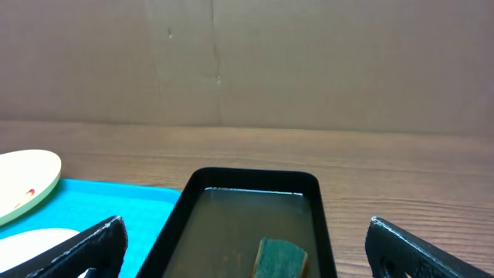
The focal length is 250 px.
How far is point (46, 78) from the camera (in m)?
0.651
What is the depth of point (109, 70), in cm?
61.6
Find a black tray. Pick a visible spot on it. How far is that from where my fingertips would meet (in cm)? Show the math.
Where the fingertips would meet: at (244, 230), depth: about 9.5 cm
Black tray: at (241, 205), depth: about 36.7 cm
Forward = object depth - fingertip depth = 36.7 - 9.5 = 27.2 cm
Right of the fingertips: about -0.5 cm
Down from the fingertips: about 6.4 cm
Distance = sqrt(forward^2 + right^2 + down^2) = sqrt(27.2^2 + (-0.5)^2 + 6.4^2) = 27.9 cm
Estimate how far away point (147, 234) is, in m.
0.322
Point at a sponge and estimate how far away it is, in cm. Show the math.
Location: (280, 262)
Opposite edges: (256, 257), (306, 257)
Size in pixels = 306 - 256 = 50 px
Actual size: about 5.2 cm
Distance = focal length * actual size / size in pixels = 250 * 5.2 / 50 = 26.0 cm
